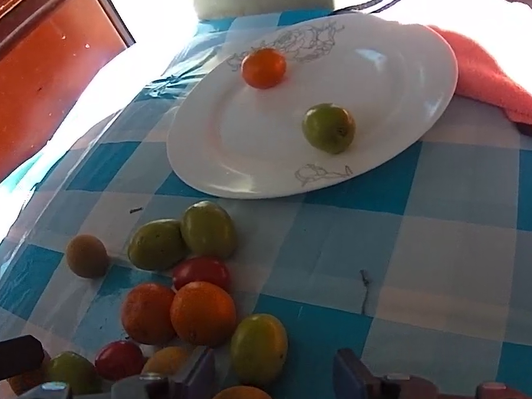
The direct distance between the green fruit near (x=328, y=127) and the white plate near (x=396, y=94) works out to 6.1 cm.
The green fruit measures 3.0 cm across.
Between the orange cloth and the white plate, the one that comes first in depth is the orange cloth.
